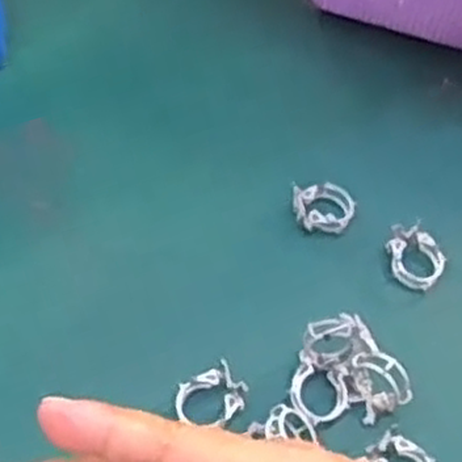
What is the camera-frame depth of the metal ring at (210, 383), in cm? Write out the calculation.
Opposite edges: (176, 391), (248, 390)
True size across the view ~ 3.1 cm
Size in pixels = sqrt((248 - 176)**2 + (391 - 390)**2) = 72 px
Focal length ~ 870 px
Depth = focal length * true size / size in pixels = 870 * 3.1 / 72 = 37.5 cm
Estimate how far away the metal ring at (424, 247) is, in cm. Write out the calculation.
Opposite edges: (417, 219), (417, 291)
True size across the view ~ 3.5 cm
Size in pixels = 291 - 219 = 72 px
Depth = focal length * true size / size in pixels = 870 * 3.5 / 72 = 42.3 cm
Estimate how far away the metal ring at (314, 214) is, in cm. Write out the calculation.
Opposite edges: (292, 208), (356, 208)
True size across the view ~ 3.2 cm
Size in pixels = 356 - 292 = 64 px
Depth = focal length * true size / size in pixels = 870 * 3.2 / 64 = 43.5 cm
